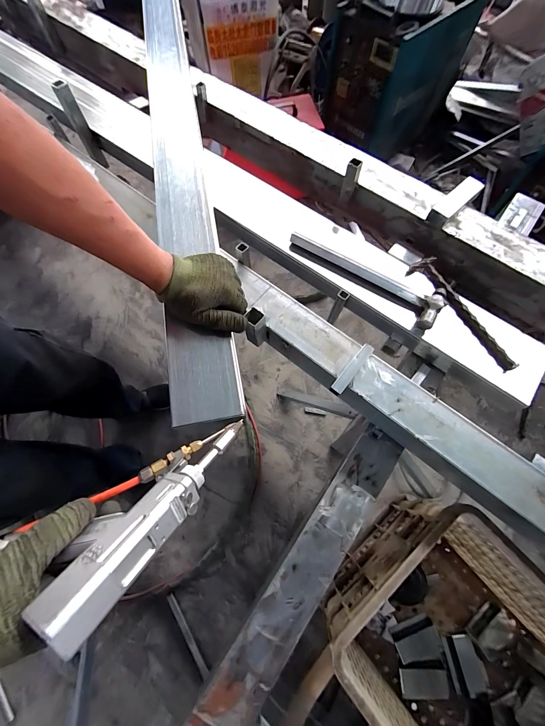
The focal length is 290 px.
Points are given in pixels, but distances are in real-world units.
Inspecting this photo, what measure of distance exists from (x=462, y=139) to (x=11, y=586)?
91.03 inches

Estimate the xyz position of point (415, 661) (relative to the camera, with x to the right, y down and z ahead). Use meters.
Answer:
(0.317, 0.661, 0.632)

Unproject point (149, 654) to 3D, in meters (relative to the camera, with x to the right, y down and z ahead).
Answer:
(-0.407, 0.964, 0.942)

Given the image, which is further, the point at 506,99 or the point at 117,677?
the point at 506,99

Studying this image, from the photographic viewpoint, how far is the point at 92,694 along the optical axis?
90.9 cm

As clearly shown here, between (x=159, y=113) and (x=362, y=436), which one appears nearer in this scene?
(x=362, y=436)

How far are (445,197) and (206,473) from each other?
3.947 ft

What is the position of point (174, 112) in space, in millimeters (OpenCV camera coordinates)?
(-272, -700, 795)

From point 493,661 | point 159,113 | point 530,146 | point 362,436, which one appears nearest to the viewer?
point 362,436

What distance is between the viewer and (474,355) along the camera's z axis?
1.805 ft

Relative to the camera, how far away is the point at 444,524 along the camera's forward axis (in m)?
0.495

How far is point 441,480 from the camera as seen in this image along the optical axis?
3.534 ft

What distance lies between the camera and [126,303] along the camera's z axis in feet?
4.627

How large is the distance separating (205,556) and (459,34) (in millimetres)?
2357

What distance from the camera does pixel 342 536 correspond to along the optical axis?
0.491 m

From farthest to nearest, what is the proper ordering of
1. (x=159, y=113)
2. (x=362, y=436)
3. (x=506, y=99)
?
(x=506, y=99), (x=159, y=113), (x=362, y=436)

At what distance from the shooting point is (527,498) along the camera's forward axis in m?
0.420

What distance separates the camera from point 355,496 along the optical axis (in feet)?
1.693

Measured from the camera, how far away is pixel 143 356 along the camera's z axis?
4.257 ft

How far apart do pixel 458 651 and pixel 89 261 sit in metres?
1.992

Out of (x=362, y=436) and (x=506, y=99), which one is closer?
(x=362, y=436)

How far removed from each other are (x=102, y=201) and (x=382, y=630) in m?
0.961

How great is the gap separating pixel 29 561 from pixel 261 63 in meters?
2.102
